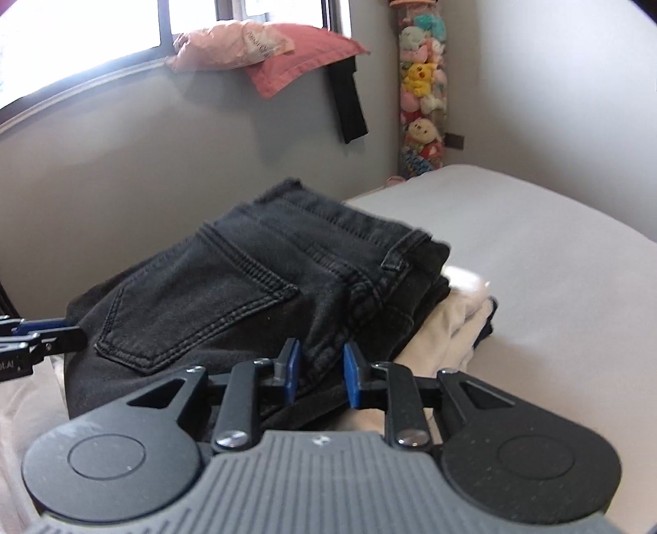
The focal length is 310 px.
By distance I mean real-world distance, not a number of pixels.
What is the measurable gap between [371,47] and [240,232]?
5.065 feet

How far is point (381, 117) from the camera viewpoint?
58.04 inches

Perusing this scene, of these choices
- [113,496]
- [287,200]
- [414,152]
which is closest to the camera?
[113,496]

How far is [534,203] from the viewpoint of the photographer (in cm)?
57.0

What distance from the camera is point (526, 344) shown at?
11.05 inches

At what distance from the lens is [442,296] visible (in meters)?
0.206

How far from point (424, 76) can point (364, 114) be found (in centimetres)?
38.7

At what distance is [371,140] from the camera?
1508 mm

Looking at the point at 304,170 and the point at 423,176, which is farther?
the point at 304,170

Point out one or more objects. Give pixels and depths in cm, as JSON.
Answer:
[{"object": "pink pillow", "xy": [289, 58], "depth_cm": 87.8}, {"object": "grey bed", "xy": [554, 288], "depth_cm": 34.5}]

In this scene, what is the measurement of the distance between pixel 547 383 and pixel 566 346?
0.066m

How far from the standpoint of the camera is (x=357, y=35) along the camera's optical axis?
1153 mm

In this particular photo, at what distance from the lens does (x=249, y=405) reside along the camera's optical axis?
70 mm

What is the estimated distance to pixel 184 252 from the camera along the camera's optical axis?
0.218m

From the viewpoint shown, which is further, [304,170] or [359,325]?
[304,170]

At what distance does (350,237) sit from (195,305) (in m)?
0.107

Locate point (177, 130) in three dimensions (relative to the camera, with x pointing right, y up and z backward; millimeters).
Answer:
(-528, 520, -925)

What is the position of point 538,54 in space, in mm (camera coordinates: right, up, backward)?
(1013, 1041, -884)
